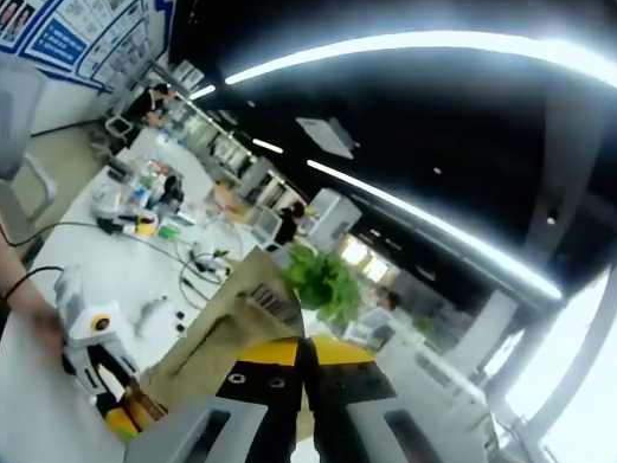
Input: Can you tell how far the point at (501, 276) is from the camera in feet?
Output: approx. 13.2 ft
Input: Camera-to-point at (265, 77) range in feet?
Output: approx. 12.8 ft
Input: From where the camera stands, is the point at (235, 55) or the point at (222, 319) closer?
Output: the point at (222, 319)
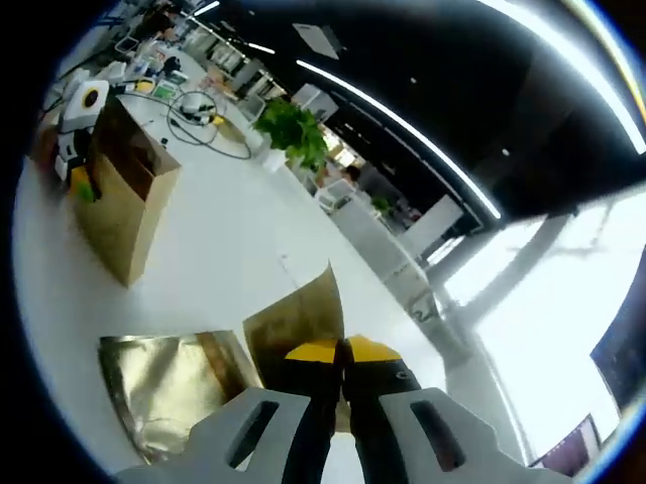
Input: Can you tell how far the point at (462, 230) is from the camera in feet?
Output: approx. 18.2 ft
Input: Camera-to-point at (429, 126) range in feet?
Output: approx. 10.7 ft
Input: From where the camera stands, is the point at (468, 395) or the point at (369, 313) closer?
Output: the point at (369, 313)
